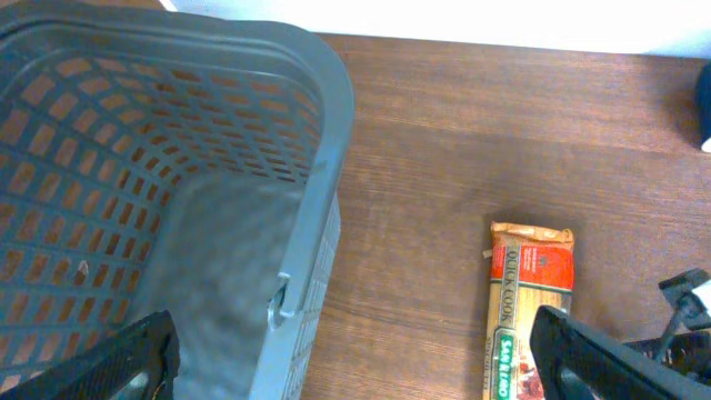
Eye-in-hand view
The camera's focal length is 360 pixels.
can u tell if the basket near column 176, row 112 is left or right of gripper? left
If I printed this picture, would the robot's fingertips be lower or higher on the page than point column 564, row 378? higher
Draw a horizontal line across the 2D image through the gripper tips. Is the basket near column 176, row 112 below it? no
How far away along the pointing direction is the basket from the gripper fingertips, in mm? 285
